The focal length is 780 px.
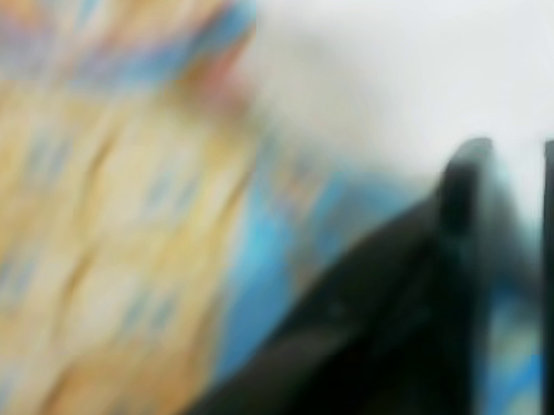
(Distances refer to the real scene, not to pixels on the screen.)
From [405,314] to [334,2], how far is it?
0.358 ft

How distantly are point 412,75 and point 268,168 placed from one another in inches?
1.50

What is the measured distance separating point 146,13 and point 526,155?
9.0 cm

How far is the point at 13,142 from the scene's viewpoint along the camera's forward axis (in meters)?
0.20

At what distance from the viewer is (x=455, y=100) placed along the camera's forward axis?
0.17m

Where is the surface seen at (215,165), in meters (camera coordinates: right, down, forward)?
(-0.012, -0.009, 0.187)

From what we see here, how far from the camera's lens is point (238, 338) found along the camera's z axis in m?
0.18

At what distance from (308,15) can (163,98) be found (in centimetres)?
3.7

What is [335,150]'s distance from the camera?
17.8cm

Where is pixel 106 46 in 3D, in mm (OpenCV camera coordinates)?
(-35, -35, 195)

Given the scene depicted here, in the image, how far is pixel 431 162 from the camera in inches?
6.72

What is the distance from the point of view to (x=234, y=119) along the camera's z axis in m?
0.19

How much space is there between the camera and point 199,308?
0.19 meters

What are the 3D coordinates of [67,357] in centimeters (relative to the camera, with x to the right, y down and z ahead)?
(-4.3, 3.3, 19.6)

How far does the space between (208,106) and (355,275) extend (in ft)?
0.33

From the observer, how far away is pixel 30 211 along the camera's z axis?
0.20 metres

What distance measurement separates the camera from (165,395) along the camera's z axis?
0.19 m
